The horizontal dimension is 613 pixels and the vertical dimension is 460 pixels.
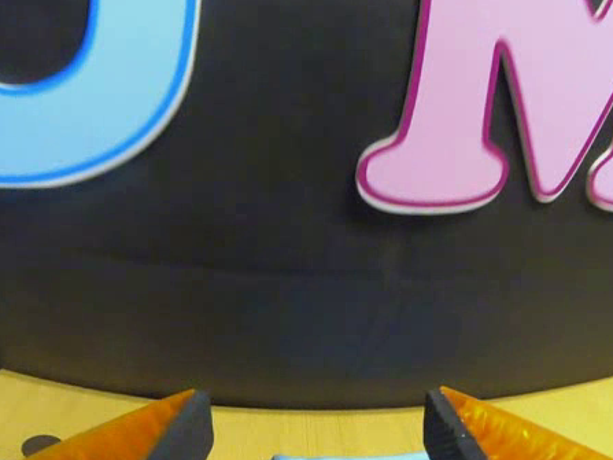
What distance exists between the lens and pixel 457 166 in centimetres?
28.5

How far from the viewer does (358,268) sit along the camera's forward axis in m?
0.329

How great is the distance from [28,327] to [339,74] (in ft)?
1.246

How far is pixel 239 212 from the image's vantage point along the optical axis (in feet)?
0.978

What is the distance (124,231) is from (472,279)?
27.7 cm

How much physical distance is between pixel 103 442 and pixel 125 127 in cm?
22.1

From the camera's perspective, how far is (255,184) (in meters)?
0.288

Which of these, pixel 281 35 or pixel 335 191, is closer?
pixel 281 35

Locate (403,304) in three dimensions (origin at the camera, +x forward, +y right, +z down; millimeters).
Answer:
(354, 80, 71)

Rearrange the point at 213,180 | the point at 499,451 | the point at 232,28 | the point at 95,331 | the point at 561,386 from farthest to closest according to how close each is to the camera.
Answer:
the point at 561,386 → the point at 95,331 → the point at 213,180 → the point at 232,28 → the point at 499,451

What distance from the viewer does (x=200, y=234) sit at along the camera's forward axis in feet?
1.001

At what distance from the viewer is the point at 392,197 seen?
0.294 meters

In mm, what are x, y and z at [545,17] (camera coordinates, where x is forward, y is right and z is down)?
(238, 165, -165)

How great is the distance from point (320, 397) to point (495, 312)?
0.679 ft

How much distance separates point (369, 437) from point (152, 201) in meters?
0.370

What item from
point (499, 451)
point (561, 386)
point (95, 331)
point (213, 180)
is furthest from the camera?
point (561, 386)

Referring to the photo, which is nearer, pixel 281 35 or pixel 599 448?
pixel 281 35

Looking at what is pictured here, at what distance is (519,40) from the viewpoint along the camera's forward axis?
0.245m

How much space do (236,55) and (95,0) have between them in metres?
0.103

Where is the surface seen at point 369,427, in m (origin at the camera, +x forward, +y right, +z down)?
(0.457, 0.070, 0.260)

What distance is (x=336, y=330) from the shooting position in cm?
36.7

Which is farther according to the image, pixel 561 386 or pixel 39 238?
pixel 561 386

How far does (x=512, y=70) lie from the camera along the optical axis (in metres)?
0.254
